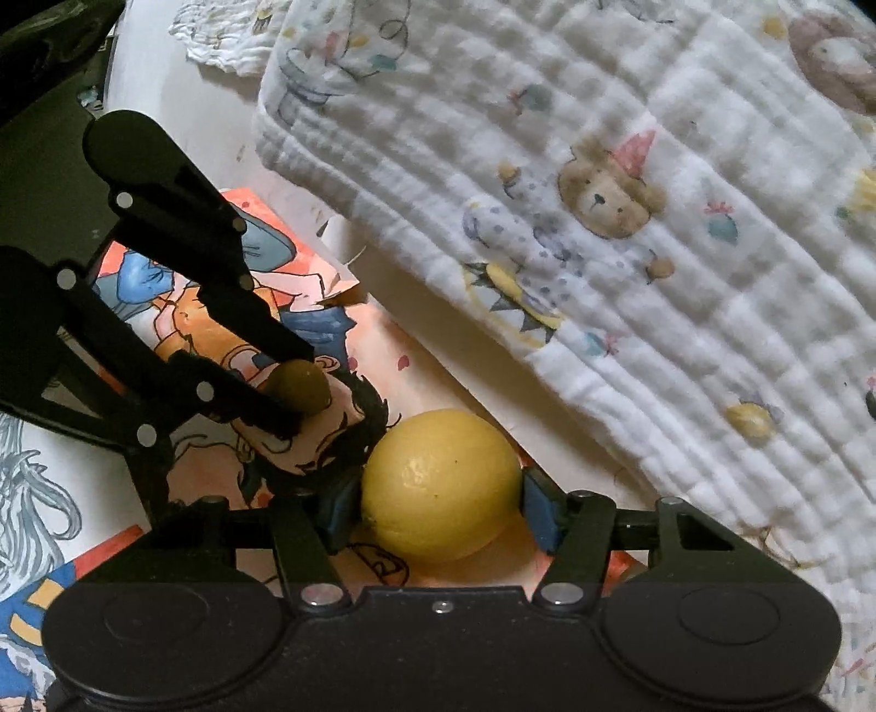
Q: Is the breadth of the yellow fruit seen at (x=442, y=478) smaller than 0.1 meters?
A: Yes.
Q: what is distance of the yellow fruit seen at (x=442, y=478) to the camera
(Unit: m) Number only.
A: 0.120
